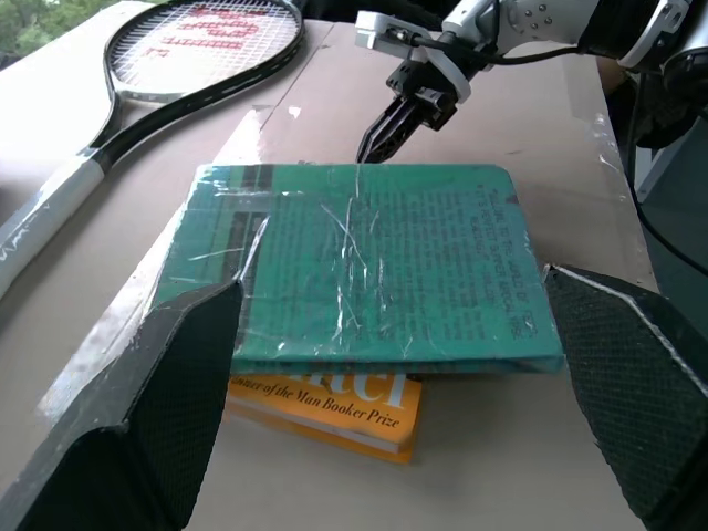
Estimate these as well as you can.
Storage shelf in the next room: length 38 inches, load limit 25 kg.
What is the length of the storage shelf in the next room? The storage shelf in the next room is 38 inches long.
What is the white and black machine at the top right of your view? A robot arm
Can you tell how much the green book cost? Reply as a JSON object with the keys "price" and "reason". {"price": null, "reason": "The price of the green book can't be told from the photo."}
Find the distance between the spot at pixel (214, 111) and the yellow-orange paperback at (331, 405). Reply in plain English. Between the spot at pixel (214, 111) and the yellow-orange paperback at (331, 405), the distance is 387 mm.
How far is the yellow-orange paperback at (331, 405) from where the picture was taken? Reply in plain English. The depth of the yellow-orange paperback at (331, 405) is 248 mm.
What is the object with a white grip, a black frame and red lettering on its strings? A tennis racket
